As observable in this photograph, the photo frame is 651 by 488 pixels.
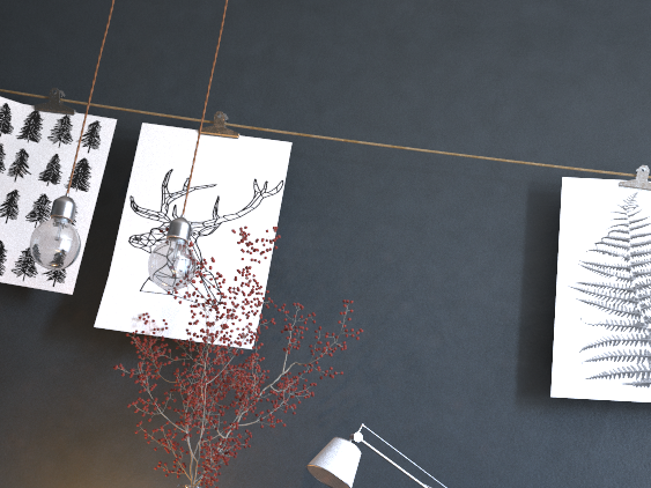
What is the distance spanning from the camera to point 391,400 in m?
2.92

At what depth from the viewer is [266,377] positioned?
2.77 metres

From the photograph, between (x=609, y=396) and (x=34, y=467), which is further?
(x=34, y=467)

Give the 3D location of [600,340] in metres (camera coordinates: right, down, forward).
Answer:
(0.77, 0.27, 2.81)

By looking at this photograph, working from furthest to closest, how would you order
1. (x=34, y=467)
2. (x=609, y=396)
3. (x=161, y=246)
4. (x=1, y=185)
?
(x=1, y=185) > (x=34, y=467) > (x=609, y=396) > (x=161, y=246)

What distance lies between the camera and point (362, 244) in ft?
10.1

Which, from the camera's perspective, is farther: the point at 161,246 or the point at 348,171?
the point at 348,171

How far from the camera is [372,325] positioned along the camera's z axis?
9.83ft

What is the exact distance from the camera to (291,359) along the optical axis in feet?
9.80

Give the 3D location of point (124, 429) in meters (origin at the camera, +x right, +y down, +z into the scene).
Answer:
(-0.57, 0.53, 2.97)

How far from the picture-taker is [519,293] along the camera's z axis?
2981 mm

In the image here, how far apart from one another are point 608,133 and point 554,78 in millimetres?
248

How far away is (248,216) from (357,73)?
60 cm

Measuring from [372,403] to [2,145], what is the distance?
4.42 ft

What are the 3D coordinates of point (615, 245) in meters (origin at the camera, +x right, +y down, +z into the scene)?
(0.83, 0.00, 2.90)

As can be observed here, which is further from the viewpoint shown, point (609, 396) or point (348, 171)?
point (348, 171)

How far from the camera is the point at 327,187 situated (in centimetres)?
315

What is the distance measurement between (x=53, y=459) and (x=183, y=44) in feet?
4.40

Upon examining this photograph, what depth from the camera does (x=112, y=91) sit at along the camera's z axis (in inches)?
131

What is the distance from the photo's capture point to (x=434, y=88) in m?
3.23

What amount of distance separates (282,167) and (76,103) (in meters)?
0.66

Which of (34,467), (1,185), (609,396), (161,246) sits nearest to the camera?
(161,246)

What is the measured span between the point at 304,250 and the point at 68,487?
96cm
